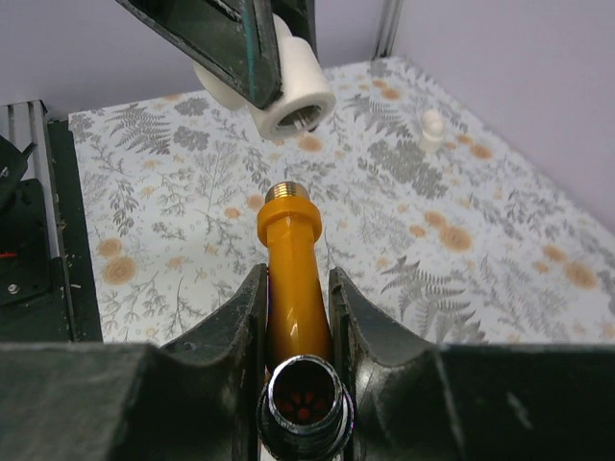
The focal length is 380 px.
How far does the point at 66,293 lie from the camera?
1.444 feet

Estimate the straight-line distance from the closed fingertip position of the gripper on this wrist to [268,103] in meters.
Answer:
0.070

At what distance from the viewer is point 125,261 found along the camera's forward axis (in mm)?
470

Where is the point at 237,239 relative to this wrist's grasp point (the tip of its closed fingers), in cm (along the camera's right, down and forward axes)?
(-8.9, -0.7, 35.5)

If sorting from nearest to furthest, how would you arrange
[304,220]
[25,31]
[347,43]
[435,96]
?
[304,220]
[25,31]
[435,96]
[347,43]

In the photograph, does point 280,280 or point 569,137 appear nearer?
point 280,280

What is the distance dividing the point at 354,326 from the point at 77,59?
0.749 meters

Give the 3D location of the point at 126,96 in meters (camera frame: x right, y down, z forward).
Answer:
(-0.345, -0.260, 0.717)

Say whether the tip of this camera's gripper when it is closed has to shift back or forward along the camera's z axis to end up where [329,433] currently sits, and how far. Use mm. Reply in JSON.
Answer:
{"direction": "back", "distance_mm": 66}

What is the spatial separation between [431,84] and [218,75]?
744mm

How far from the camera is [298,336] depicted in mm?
114

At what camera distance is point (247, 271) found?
1.559 feet

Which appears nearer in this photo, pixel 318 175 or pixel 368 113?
pixel 318 175

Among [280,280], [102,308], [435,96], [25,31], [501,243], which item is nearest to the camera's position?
[280,280]

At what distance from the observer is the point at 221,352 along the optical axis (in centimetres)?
7.0

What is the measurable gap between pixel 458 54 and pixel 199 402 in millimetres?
830

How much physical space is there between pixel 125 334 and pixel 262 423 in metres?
0.383

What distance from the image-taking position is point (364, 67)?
2.668 feet

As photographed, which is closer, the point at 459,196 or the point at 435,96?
the point at 459,196

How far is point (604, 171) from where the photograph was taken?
55.5 centimetres

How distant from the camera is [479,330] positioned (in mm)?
448

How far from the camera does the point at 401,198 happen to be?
57.6 cm

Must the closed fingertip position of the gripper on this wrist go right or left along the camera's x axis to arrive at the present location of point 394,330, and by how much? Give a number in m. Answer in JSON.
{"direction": "right", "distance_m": 0.022}

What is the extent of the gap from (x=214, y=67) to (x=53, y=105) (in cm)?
68.4

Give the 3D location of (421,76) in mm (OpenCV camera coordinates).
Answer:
(250, -336, 809)

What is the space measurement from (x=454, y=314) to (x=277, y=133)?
376 millimetres

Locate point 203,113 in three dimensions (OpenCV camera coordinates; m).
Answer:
(-0.183, -0.210, 0.667)
